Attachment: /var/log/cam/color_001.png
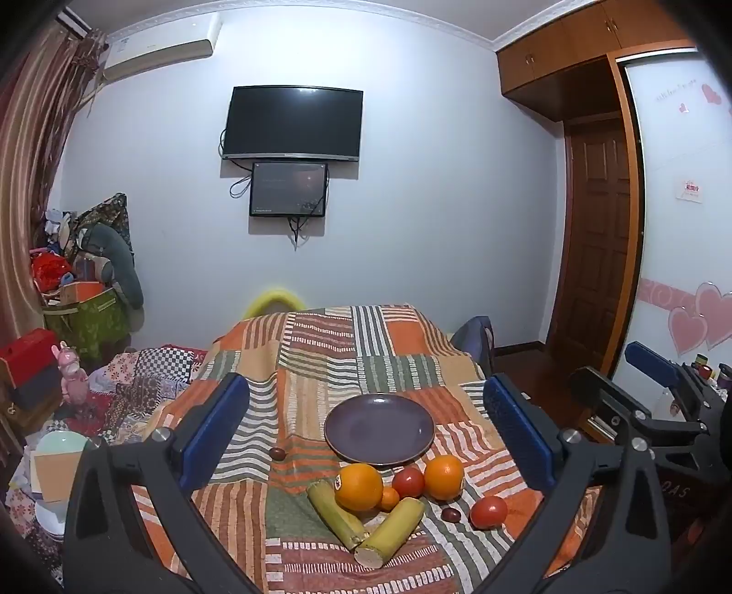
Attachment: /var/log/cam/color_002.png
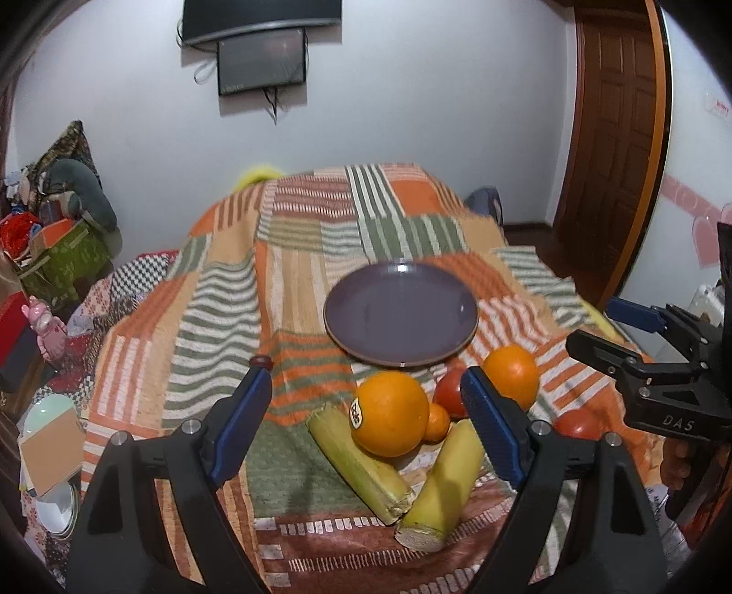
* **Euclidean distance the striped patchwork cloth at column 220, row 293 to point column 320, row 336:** 0.18 m
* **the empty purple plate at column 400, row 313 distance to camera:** 0.35 m
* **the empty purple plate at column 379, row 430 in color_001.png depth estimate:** 0.46 m
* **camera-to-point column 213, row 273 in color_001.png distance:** 1.39 m
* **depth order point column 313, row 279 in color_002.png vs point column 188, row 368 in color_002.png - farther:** Point column 313, row 279 in color_002.png
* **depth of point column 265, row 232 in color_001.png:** 1.41 m
